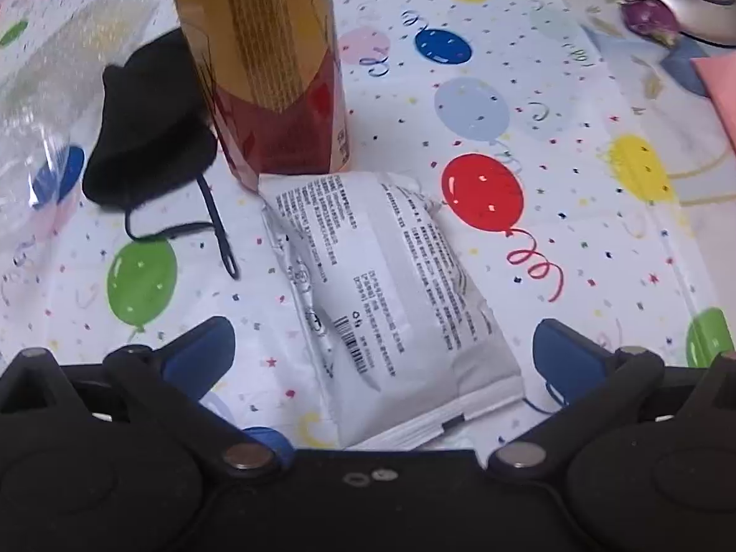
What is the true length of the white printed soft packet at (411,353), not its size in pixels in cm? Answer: 11.1 cm.
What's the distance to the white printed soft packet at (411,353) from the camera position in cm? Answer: 15.6 cm.
